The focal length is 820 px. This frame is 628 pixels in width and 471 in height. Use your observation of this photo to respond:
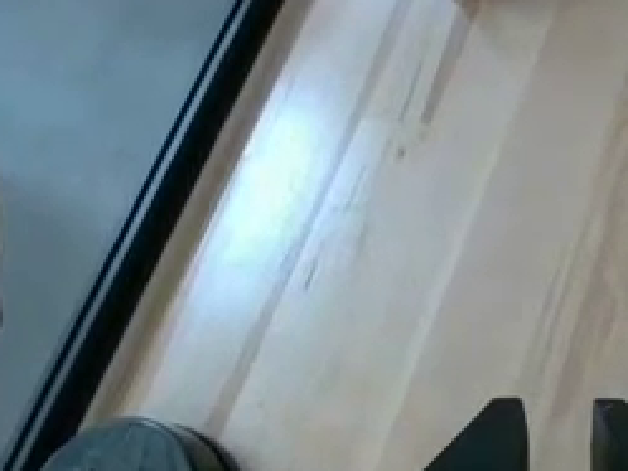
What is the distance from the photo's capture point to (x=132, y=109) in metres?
2.267

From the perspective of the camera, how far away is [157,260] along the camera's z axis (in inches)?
18.14

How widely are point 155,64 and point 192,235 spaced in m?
1.924

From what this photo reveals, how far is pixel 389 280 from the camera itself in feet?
1.189

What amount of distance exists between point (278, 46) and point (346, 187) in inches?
4.81

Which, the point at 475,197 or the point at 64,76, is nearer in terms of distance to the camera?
the point at 475,197

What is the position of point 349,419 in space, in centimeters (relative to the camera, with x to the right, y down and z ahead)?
(1.5, 7.7, 34.1)

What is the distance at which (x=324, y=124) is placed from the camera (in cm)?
43.5

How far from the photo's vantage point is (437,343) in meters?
0.332

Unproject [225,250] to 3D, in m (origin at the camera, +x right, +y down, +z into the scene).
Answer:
(-0.042, 0.008, 0.435)

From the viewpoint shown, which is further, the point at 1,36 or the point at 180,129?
the point at 1,36

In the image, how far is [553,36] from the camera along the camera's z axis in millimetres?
368

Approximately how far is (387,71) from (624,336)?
7.87 inches

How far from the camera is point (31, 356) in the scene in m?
2.036

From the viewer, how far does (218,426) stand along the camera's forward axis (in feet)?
1.262

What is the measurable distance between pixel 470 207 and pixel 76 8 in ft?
8.352

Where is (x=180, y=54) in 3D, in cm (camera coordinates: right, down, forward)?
(-32.3, -45.9, 224.9)

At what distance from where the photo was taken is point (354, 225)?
39.0 centimetres

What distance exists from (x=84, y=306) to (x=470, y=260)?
0.215 m

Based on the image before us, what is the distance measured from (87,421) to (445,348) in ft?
0.655

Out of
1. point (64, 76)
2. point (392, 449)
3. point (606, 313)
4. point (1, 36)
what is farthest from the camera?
point (1, 36)

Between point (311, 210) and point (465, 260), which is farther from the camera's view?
point (311, 210)

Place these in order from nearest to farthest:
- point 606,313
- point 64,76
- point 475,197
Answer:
point 606,313 < point 475,197 < point 64,76
